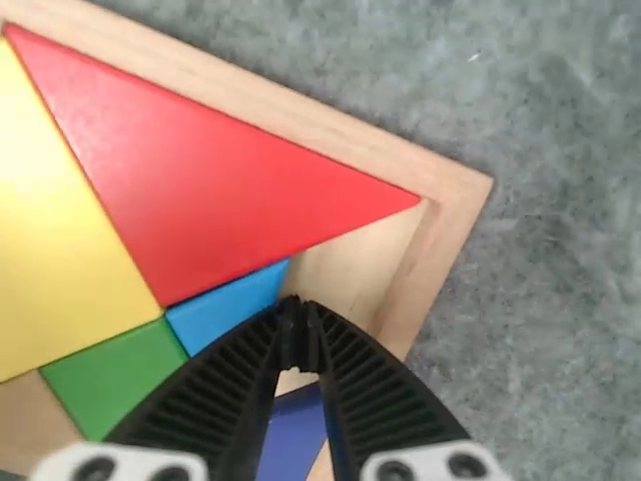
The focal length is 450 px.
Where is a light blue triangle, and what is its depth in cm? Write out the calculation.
Position in the image: (226, 305)
Opposite edges: (175, 334), (283, 280)
Size in the image = sqrt((283 - 175)**2 + (334 - 280)**2) = 121 px
True size ~ 2.9 cm
Distance = focal length * true size / size in the image = 450 * 2.9 / 121 = 10.8 cm
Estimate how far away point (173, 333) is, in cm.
11.3
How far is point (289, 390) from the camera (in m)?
0.13
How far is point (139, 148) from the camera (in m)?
0.10
